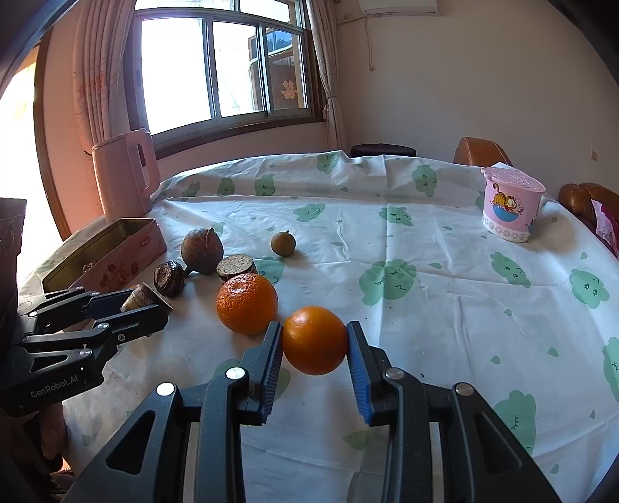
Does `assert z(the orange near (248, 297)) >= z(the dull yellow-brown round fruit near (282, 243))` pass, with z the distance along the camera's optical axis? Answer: No
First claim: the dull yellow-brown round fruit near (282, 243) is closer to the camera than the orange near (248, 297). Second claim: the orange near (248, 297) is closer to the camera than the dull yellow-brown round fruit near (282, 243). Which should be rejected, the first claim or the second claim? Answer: The first claim
